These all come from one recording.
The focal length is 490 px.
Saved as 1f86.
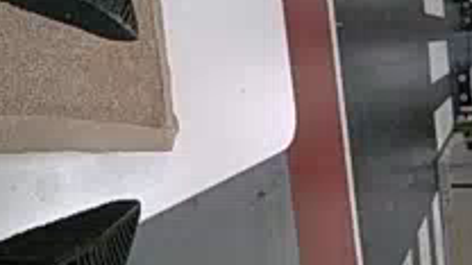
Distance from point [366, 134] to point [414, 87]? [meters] ~1.93 metres
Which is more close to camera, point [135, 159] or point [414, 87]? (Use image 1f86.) Point [135, 159]
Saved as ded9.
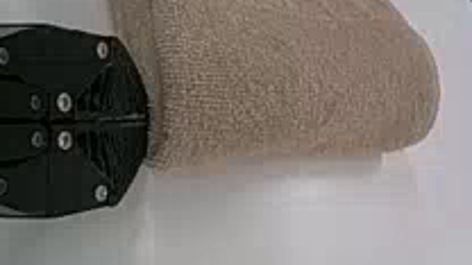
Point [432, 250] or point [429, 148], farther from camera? Point [429, 148]
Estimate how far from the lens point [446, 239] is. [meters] ~0.31 metres
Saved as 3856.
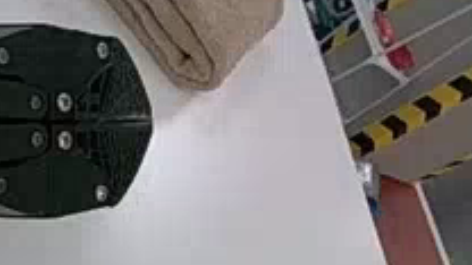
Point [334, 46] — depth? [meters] ~2.66 metres
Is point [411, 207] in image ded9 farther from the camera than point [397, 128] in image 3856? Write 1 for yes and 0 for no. 0
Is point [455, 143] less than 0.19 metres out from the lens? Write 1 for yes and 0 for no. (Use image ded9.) 0
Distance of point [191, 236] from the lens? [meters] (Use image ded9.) ~0.22 metres
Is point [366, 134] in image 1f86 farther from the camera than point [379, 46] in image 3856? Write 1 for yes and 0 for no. 1
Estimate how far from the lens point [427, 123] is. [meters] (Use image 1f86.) ~5.86 metres
